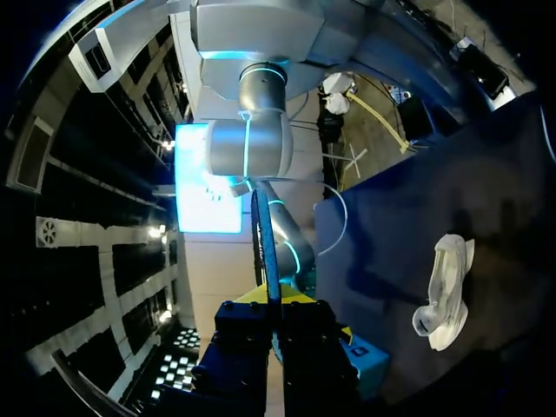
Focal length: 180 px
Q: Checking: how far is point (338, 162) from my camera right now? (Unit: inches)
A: roughly 86.7 in
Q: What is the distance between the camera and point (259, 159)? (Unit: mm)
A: roughly 335 mm
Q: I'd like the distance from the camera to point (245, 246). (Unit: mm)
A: roughly 2287 mm
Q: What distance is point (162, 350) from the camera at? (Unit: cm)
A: roughly 389.9 cm
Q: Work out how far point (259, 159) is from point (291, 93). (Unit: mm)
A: roughly 315 mm
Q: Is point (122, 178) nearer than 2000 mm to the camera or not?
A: no
